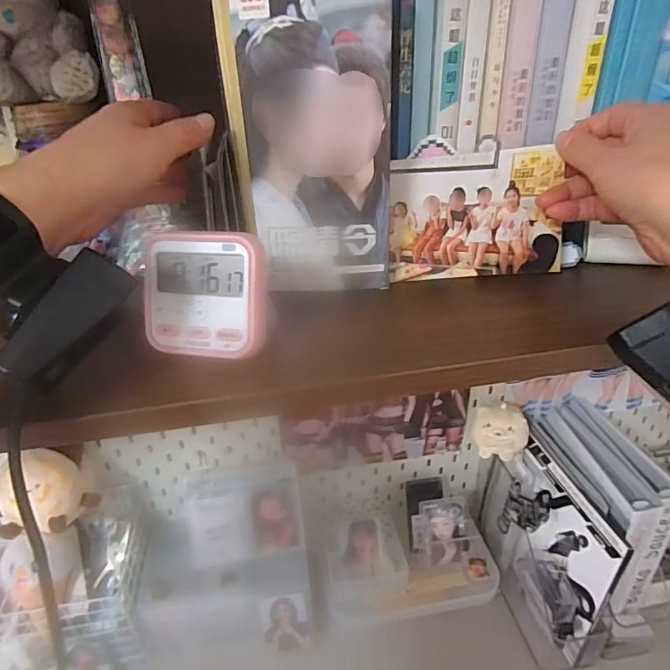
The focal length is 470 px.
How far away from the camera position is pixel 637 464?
563 mm

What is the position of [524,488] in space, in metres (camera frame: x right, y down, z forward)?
(0.239, 0.194, 0.603)

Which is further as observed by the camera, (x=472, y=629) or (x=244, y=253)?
(x=472, y=629)

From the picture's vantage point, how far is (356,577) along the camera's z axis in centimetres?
60.8

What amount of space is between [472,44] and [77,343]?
30.6 cm

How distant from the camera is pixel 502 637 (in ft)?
1.934

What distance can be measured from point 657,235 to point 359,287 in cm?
18.0

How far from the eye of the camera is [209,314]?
0.262 metres

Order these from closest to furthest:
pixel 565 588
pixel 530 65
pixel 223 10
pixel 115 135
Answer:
pixel 115 135 < pixel 223 10 < pixel 530 65 < pixel 565 588

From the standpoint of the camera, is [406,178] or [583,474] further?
[583,474]

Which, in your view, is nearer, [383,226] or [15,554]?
[383,226]

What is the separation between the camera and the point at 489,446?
0.601 m

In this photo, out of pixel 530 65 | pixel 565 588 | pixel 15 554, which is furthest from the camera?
pixel 565 588

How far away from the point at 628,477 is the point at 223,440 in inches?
19.05

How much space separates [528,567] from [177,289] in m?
0.576

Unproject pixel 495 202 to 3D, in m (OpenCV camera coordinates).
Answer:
(0.116, -0.097, 0.344)

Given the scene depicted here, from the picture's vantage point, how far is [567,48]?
1.061 feet

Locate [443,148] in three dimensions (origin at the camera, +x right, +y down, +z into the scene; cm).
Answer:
(7.7, -13.5, 33.8)

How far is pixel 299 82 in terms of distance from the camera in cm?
28.2

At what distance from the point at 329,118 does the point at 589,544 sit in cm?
51.2

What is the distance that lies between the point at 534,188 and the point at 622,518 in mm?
381

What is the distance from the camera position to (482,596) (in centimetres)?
60.0

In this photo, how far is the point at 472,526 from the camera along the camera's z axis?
2.064ft
